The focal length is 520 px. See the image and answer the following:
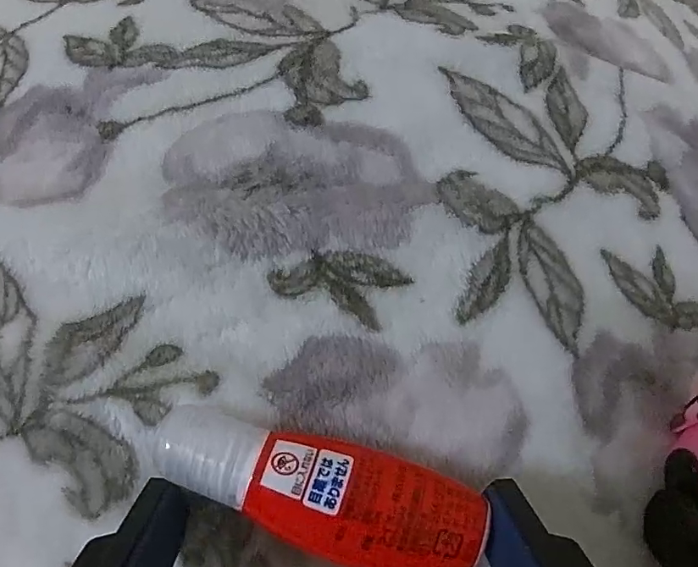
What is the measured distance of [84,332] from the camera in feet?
0.401

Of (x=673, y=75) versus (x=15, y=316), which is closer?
(x=15, y=316)

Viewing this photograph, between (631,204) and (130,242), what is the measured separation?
0.160 metres

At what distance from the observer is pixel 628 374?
137 millimetres

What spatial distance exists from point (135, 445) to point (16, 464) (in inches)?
1.36

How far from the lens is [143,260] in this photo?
13.2 cm

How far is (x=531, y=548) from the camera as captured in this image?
0.081 m

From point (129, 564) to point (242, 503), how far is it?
29mm

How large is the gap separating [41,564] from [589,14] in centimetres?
29.1

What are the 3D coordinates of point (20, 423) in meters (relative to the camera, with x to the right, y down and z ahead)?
(-0.084, 0.034, 0.111)

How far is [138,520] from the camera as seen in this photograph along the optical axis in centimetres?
8.8

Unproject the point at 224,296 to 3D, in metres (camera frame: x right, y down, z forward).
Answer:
(-0.032, 0.003, 0.131)

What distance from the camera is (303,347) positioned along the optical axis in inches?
5.07

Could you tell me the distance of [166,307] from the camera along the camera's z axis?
128mm

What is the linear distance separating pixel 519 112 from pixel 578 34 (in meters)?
0.069

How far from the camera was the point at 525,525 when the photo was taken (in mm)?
89

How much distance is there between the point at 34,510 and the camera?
103 mm

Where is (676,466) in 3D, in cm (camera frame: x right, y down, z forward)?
(9.3, 4.8, 11.8)

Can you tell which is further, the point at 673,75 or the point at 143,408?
the point at 673,75

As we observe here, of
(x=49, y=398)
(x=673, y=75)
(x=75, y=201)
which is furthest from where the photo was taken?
(x=673, y=75)

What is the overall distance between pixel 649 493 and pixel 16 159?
0.220m

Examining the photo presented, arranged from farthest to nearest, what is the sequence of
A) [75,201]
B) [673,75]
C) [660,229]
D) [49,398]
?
1. [673,75]
2. [660,229]
3. [75,201]
4. [49,398]

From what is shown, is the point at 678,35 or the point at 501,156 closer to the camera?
the point at 501,156
